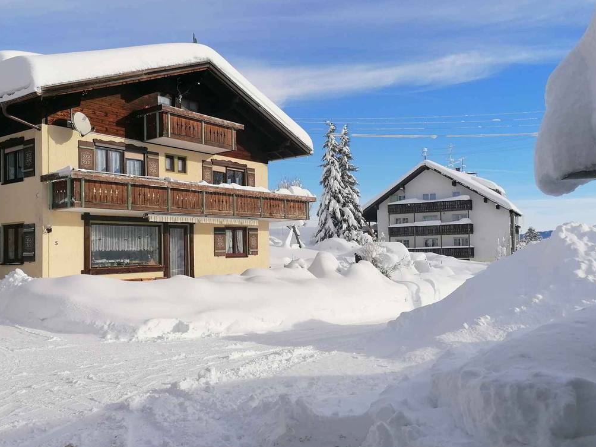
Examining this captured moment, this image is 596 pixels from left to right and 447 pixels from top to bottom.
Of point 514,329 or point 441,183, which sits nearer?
point 514,329

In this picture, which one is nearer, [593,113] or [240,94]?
[593,113]

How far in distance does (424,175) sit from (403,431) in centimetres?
4932

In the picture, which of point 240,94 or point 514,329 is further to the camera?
point 240,94

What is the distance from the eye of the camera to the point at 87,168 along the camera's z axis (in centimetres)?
1852

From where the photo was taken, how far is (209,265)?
23.0 metres

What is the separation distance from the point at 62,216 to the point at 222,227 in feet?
24.9

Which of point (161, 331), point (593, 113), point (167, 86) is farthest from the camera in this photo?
point (167, 86)

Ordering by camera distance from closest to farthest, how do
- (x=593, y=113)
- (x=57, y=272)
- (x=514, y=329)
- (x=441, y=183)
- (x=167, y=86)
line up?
(x=593, y=113)
(x=514, y=329)
(x=57, y=272)
(x=167, y=86)
(x=441, y=183)

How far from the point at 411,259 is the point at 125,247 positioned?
659 inches

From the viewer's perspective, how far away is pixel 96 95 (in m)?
19.2

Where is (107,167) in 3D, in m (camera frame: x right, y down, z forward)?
(-7.01, -2.06, 19.48)

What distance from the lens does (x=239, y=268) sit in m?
24.4

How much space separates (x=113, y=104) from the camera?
19856mm

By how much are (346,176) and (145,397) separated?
42.6 metres

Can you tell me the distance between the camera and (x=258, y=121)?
1014 inches

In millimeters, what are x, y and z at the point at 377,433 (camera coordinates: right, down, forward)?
(709, 1875, 4747)

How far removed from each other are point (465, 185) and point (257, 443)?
1844 inches

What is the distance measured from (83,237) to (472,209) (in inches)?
1563

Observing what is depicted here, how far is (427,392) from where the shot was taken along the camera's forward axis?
5.49 metres

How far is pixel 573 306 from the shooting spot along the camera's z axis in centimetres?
1059

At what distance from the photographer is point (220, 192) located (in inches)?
850

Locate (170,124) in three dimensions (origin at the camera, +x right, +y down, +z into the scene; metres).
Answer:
(-4.88, -3.76, 20.21)
